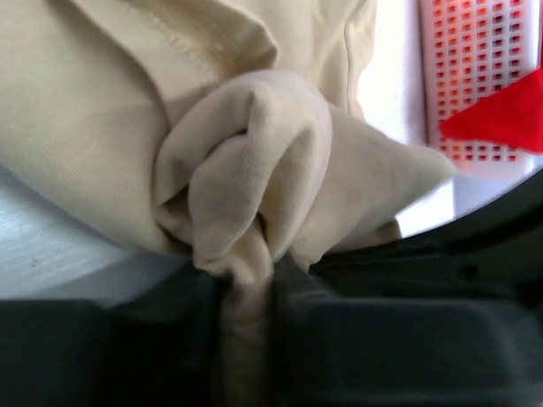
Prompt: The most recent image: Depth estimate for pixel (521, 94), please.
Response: 31.9 cm

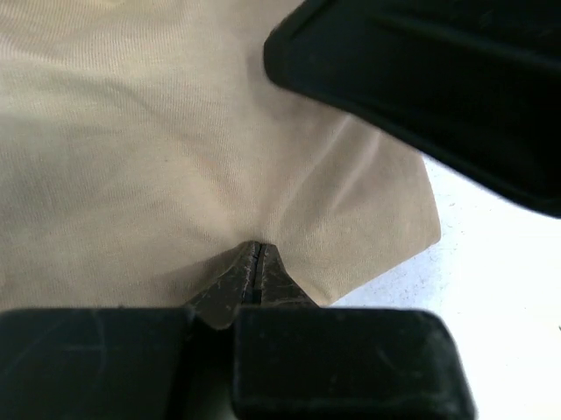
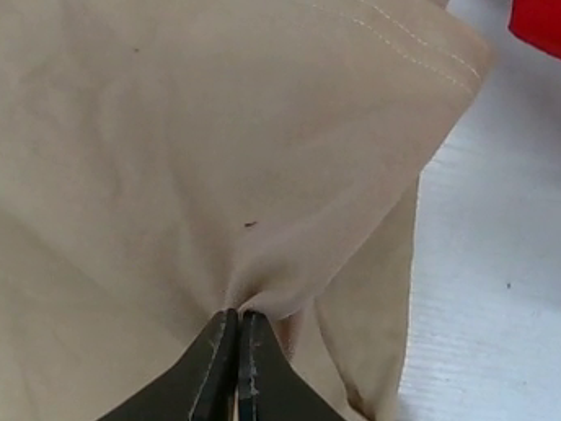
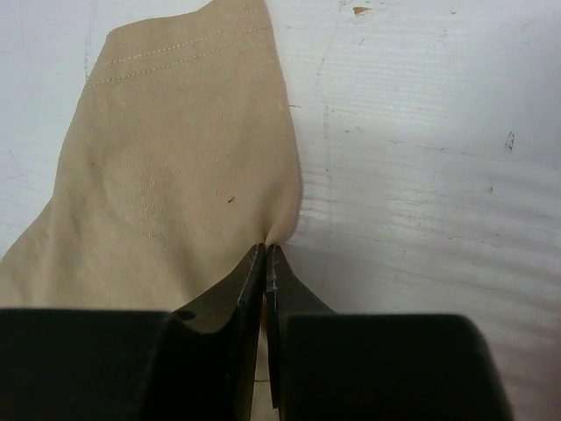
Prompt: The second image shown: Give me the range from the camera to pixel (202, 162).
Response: 13.3 cm

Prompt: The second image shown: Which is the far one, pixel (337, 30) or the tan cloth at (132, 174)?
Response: the tan cloth at (132, 174)

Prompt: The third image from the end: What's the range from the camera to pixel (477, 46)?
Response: 6.6 cm

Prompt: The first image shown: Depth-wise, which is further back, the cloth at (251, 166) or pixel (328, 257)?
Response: pixel (328, 257)

